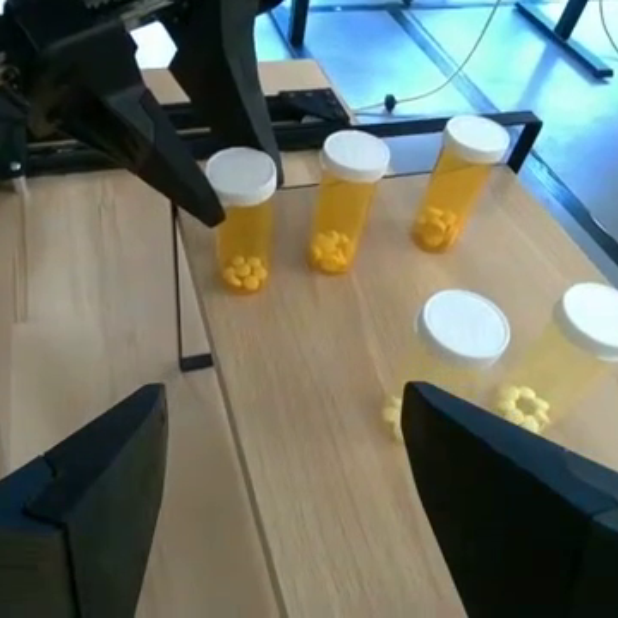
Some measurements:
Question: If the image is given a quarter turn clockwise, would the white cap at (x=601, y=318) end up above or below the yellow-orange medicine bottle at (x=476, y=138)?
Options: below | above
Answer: below

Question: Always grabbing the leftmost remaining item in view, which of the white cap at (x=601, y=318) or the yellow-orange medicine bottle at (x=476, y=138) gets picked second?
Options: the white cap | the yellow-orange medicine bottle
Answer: the white cap

